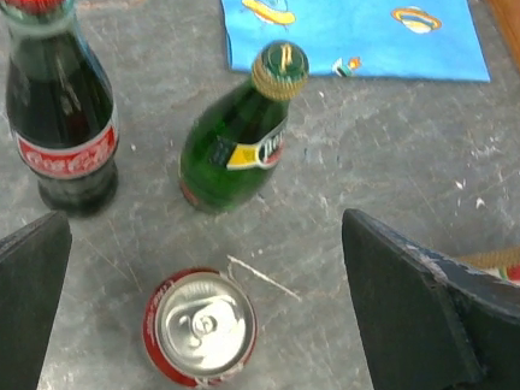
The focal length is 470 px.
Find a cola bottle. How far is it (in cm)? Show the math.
Location: (59, 112)
Endpoints: (7, 85), (101, 66)
Apparent span = sqrt((101 - 7)**2 + (85 - 66)**2) = 96 px
Real span ~ 4.3 cm
Distance from the camera = focal length * real span / apparent span = 470 * 4.3 / 96 = 21.1 cm
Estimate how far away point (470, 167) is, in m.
0.459
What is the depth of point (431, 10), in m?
0.513
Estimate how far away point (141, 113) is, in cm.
41.4
